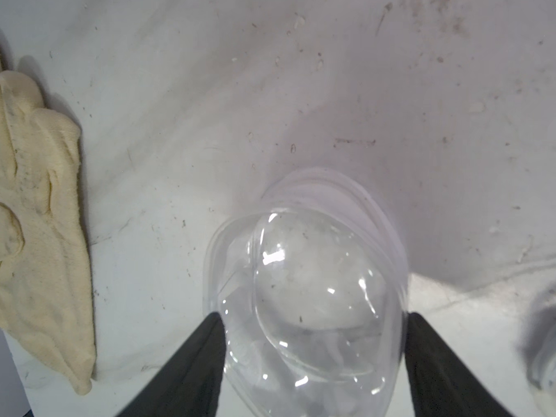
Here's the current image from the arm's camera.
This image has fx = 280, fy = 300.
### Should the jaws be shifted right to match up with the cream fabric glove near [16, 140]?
no

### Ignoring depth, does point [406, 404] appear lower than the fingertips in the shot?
yes

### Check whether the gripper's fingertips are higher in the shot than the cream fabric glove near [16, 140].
no

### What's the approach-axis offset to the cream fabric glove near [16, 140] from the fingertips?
10.2 cm

